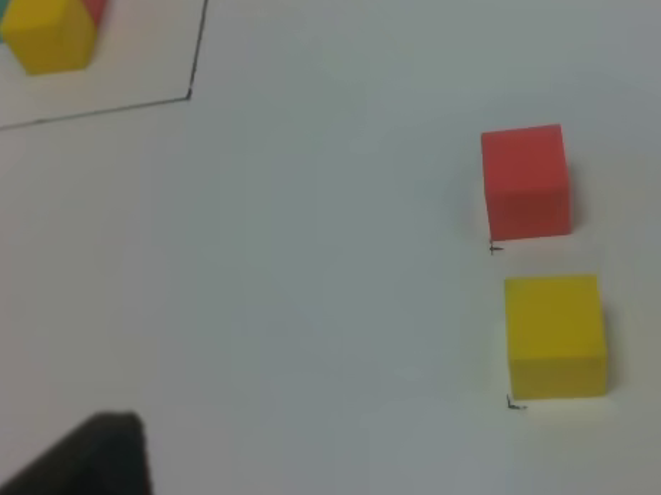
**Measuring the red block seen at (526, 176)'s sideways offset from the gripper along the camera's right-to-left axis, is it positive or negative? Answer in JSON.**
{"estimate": "negative"}

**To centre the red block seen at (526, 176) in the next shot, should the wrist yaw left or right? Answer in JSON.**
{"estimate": "right"}

